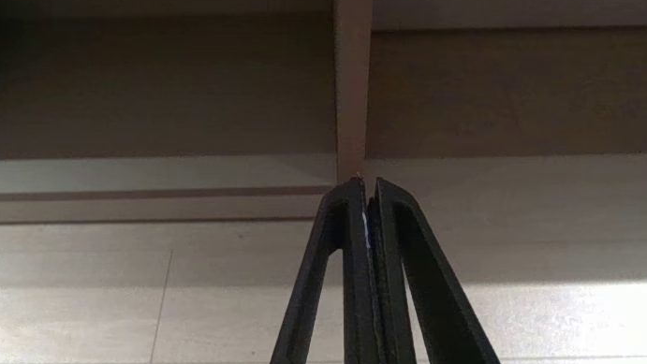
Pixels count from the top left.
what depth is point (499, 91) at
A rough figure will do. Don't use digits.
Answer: Forty-six inches.
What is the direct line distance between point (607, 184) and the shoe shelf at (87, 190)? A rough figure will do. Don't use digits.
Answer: Thirty-three inches.
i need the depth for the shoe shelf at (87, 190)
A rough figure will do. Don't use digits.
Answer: Thirty-six inches.
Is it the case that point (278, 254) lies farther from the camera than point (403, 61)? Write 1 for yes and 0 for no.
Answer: 0
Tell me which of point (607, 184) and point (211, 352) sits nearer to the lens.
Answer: Point (211, 352).
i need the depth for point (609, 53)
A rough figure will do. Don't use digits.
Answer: Forty-nine inches.
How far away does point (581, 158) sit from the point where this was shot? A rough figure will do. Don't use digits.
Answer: Forty-one inches.
